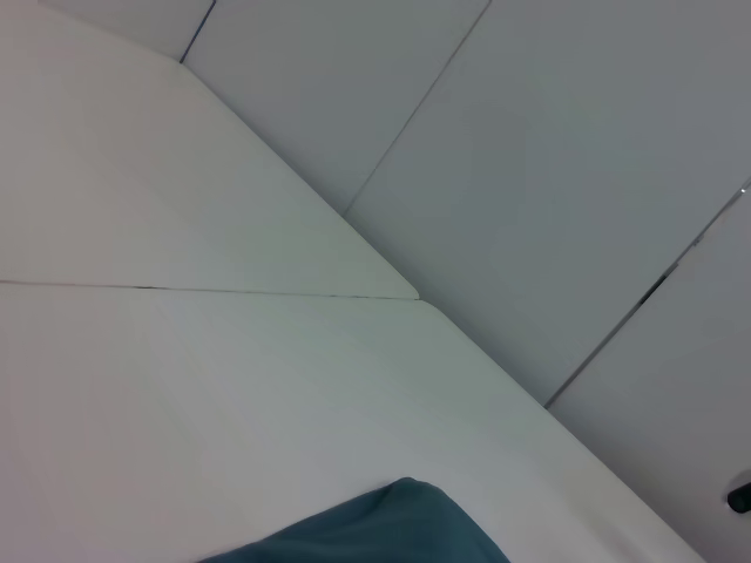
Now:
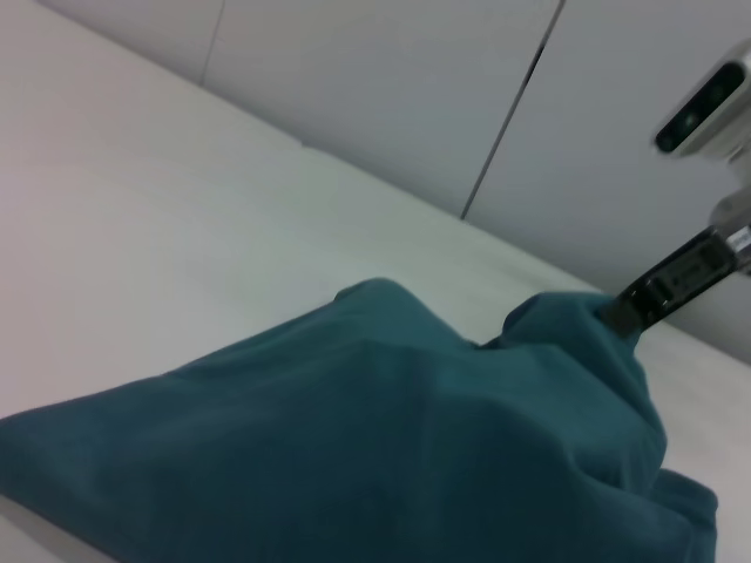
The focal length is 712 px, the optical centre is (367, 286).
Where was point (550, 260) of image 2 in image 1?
[621, 474]
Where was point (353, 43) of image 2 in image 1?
[489, 223]
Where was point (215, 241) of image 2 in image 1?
[338, 399]
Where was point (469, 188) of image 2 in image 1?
[561, 381]
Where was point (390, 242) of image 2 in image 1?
[480, 425]
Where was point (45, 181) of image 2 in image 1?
[218, 312]
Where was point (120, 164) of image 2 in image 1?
[274, 301]
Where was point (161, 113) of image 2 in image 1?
[310, 246]
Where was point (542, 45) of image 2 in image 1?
[662, 278]
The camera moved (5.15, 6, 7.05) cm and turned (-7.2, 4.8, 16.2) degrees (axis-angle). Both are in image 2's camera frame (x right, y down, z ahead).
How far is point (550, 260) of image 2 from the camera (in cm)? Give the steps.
Match in image 1: (621, 474)
Lens distortion: small
Corrected for the turn = (621, 474) rotated by (7.2, -4.8, -16.2) degrees = (580, 312)
Shift in y = 312 - 260 = 52 px
Pixels from centre = 312 - 286 = 26 px
Depth = (focal length * move down - pixels from centre * move ahead) / shift = (712 * 6 - 26 * 7.05) / 52 = (4272 - 183.3) / 52 = 4088.7 / 52 = 78.6 cm
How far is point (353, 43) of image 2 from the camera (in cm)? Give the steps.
Match in image 1: (489, 223)
Lens distortion: small
Corrected for the turn = (489, 223) rotated by (7.2, -4.8, -16.2) degrees = (396, 110)
Shift in y = 110 - 43 = 67 px
Pixels from centre = 110 - 286 = -176 px
Depth = (focal length * move down - pixels from centre * move ahead) / shift = (712 * 6 - (-176) * 7.05) / 67 = (4272 - (-1240.8)) / 67 = 5512.8 / 67 = 82.3 cm
